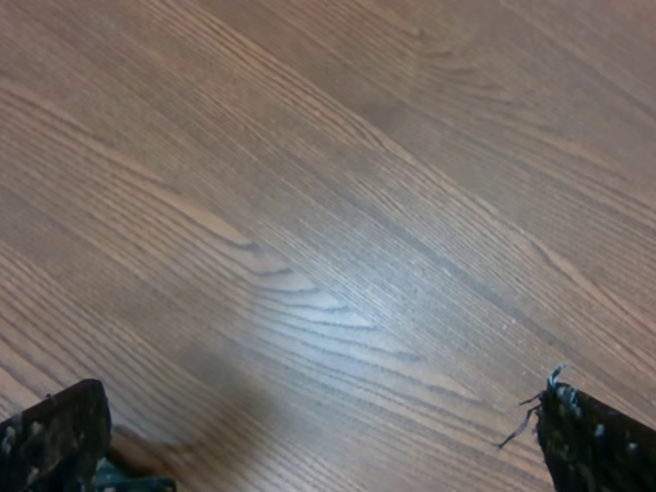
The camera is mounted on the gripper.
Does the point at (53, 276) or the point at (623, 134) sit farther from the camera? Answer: the point at (623, 134)
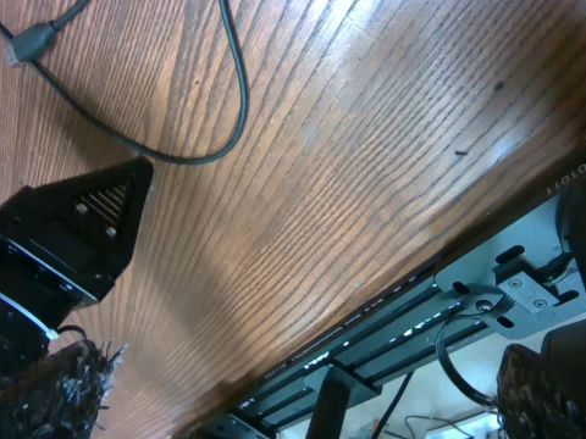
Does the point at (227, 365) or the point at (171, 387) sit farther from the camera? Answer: the point at (171, 387)
